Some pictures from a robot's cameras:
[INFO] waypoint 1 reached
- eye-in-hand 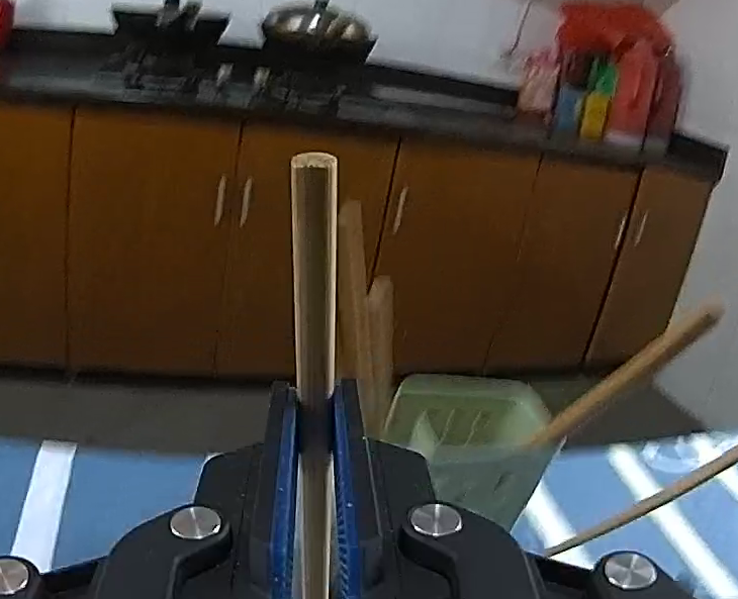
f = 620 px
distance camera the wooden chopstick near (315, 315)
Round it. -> 0.1 metres, roughly.
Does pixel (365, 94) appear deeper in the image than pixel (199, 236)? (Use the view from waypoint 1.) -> yes
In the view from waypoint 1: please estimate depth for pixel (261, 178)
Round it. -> Close to 1.4 metres.
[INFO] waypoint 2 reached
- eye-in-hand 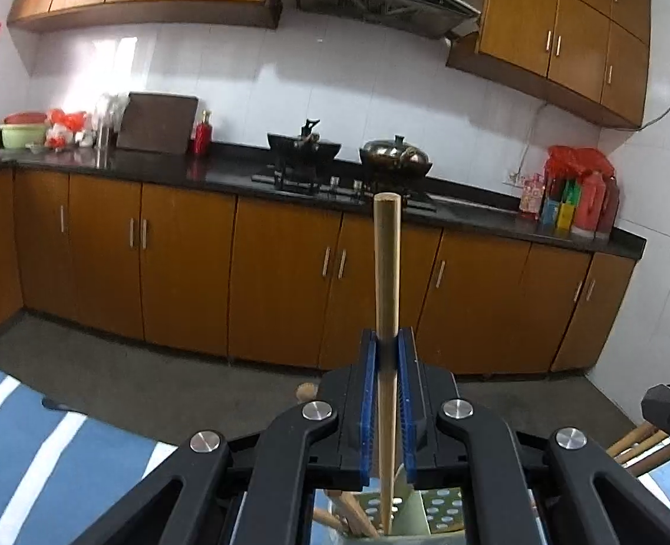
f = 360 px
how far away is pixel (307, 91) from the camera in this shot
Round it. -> 1.6 metres from the camera.
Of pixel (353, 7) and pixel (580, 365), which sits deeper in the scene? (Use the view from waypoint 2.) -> Pixel (580, 365) is the farther one.
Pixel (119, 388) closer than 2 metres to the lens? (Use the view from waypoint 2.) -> yes
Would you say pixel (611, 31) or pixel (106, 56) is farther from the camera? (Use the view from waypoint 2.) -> Pixel (106, 56) is deeper.
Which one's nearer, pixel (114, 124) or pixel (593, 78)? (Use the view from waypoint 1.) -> Pixel (114, 124) is closer.
